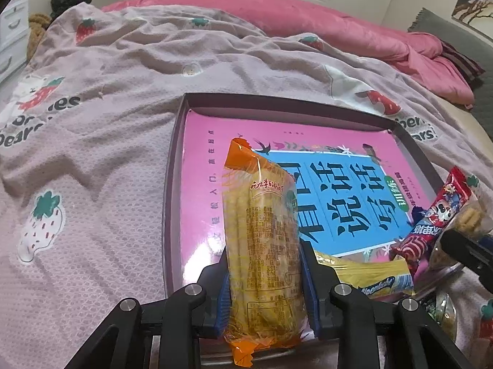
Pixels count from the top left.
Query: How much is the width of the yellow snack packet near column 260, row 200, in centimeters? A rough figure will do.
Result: Approx. 3 centimeters
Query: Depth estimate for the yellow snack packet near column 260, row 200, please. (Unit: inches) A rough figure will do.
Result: Approx. 4 inches
